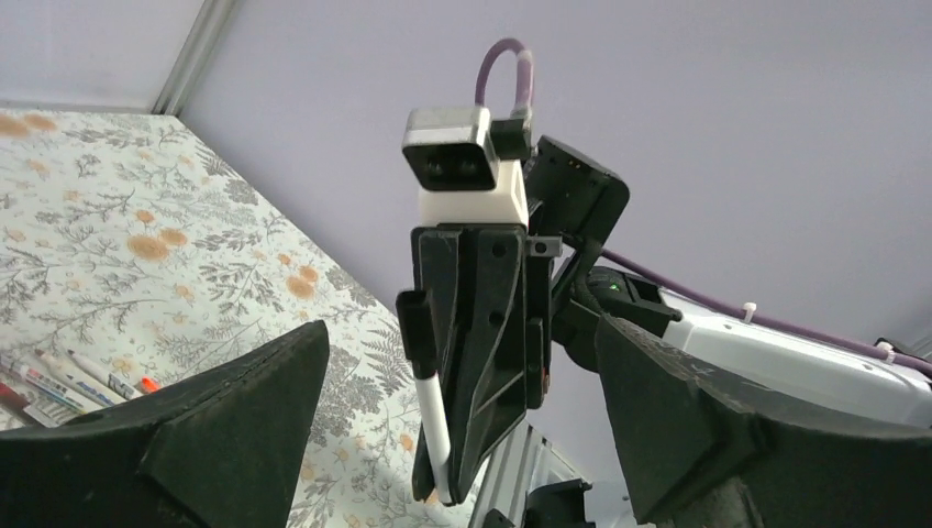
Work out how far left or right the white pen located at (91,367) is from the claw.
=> 302 millimetres left
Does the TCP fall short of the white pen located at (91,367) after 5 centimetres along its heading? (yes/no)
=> Yes
